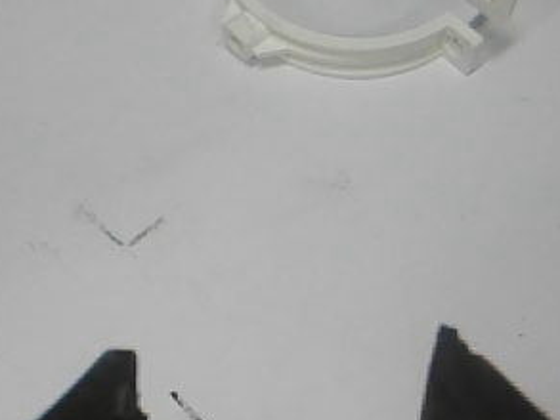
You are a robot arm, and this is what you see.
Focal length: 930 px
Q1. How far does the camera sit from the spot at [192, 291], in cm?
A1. 35.4 centimeters.

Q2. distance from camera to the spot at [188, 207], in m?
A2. 0.371 meters.

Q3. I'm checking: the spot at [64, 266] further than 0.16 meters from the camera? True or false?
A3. True.

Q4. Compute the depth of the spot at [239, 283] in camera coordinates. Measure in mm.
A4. 355 millimeters.

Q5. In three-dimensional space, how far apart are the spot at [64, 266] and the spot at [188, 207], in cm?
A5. 5.3 centimeters.

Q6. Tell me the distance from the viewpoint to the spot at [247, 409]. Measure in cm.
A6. 33.3 centimeters.

